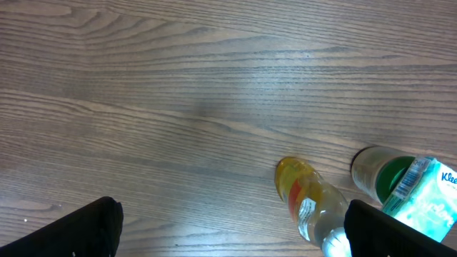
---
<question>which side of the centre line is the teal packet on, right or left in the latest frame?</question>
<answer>Right</answer>
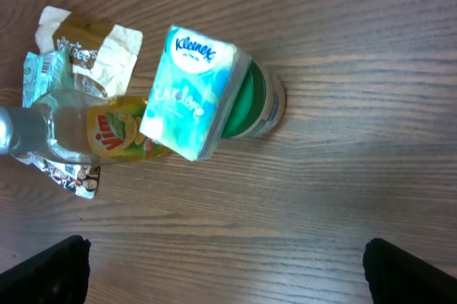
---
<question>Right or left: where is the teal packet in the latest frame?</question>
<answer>Left</answer>
